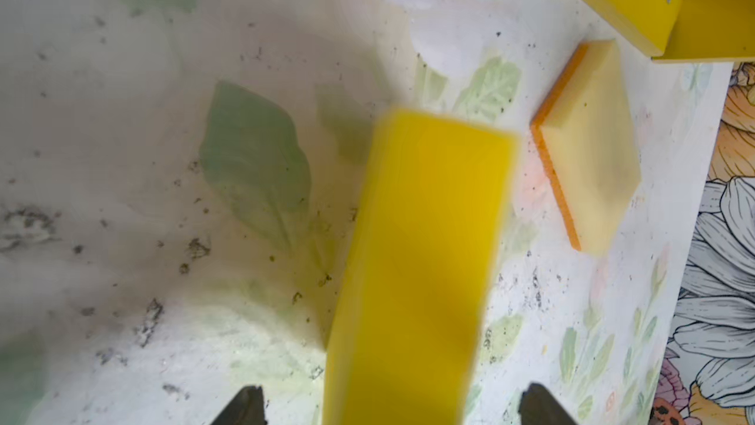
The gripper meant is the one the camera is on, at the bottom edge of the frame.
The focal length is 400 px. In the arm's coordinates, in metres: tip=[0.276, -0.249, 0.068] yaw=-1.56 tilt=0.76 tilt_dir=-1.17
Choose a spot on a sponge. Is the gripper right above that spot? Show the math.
Sponge: at (583, 120)
Where the gripper would land: (282, 319)
Offset right in the image ≈ 0.173 m
Offset up in the image ≈ 0.057 m
Image right, in the arm's axes = (cos(yaw), sin(yaw)) = (cos(-1.56), sin(-1.56)) = (0.011, -1.000)
Image up, in the arm's axes = (-sin(yaw), cos(yaw)) = (1.000, 0.011)
Move = offset right × image right + offset up × image up = 0.173 × (0.011, -1.000) + 0.057 × (1.000, 0.011) = (0.059, -0.172) m
Goal = tip + move = (0.276, -0.249) + (0.059, -0.172) = (0.335, -0.421) m
Length of the move = √(0.059² + (-0.172)²) = 0.182 m
Lined up (within 0.02 m)? 0.182 ≥ 0.02, so no
